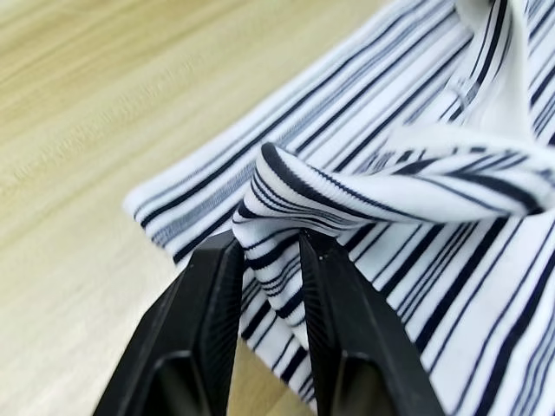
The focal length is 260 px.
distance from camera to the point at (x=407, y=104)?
The depth is 14.2 centimeters.
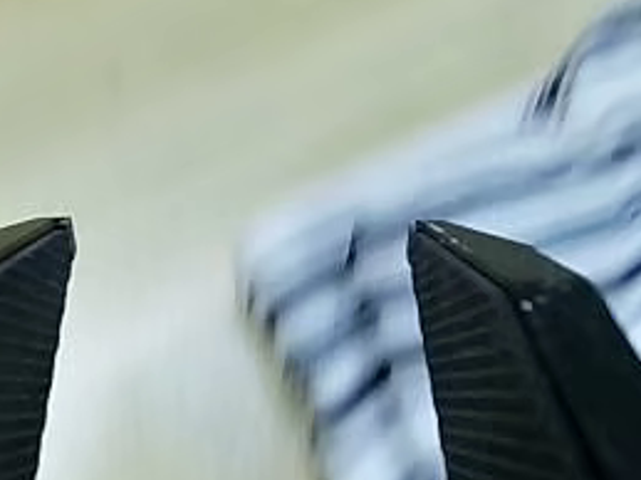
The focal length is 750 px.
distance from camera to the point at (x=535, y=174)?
The depth is 14.4 centimeters.
